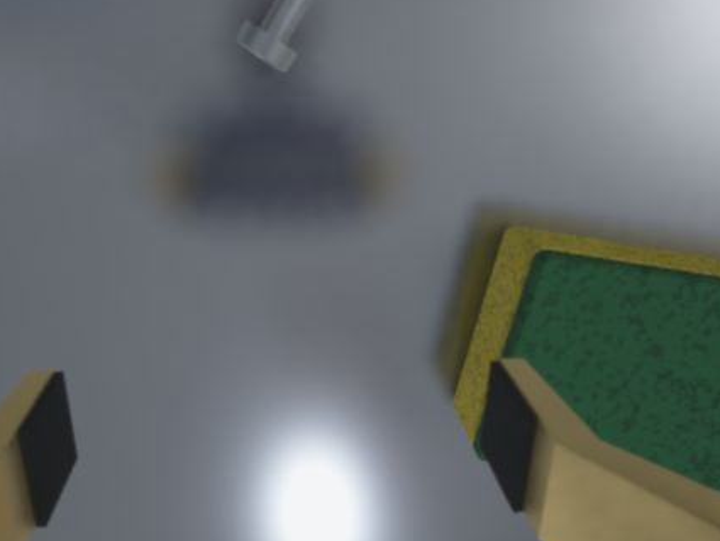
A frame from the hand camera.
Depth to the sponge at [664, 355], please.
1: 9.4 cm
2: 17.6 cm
2: 17.6 cm
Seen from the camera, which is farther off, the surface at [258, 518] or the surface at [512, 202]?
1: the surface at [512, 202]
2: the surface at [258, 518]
2: the surface at [258, 518]
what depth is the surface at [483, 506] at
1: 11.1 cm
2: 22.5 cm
2: 22.5 cm
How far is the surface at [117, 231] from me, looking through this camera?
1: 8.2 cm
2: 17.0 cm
2: 17.0 cm
